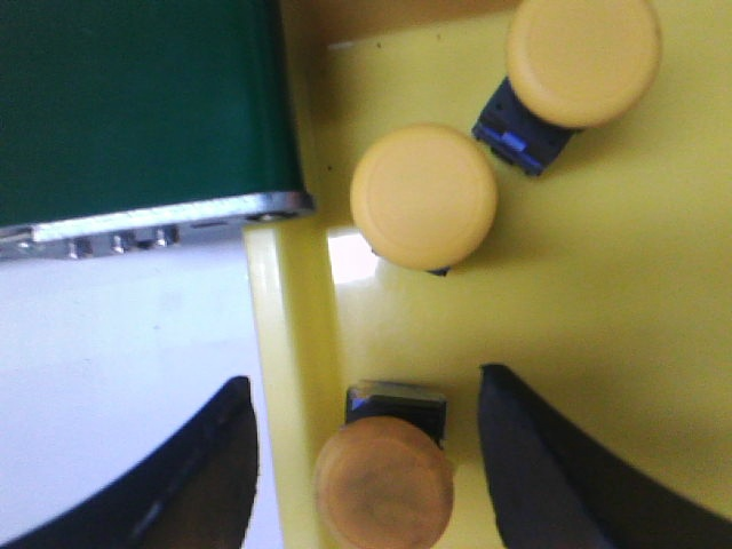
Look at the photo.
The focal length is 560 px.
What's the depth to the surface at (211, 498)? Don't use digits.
three inches
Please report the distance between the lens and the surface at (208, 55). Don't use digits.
six inches
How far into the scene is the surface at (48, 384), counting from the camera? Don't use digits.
ten inches
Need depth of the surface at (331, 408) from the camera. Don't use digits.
nine inches
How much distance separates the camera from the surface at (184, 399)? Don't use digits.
nine inches
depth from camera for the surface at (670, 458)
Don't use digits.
eight inches
